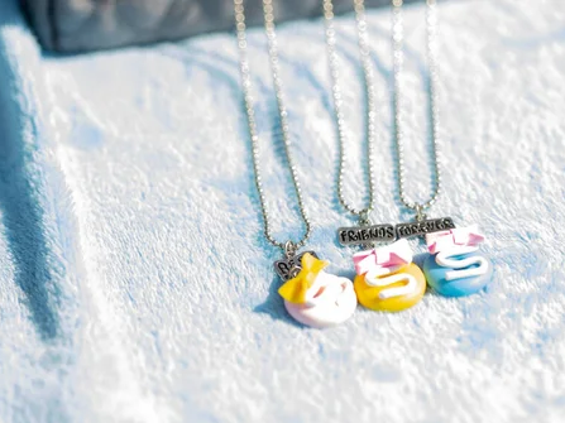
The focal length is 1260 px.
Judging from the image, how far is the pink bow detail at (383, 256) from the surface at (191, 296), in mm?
50 millimeters
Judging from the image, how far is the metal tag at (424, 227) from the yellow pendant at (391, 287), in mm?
24 millimeters
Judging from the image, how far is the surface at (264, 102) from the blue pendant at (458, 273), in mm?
87 millimeters
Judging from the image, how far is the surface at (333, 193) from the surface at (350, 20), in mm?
70 millimeters
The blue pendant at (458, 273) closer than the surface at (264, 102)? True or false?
true
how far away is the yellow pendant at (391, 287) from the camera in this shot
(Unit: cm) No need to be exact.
32 centimeters
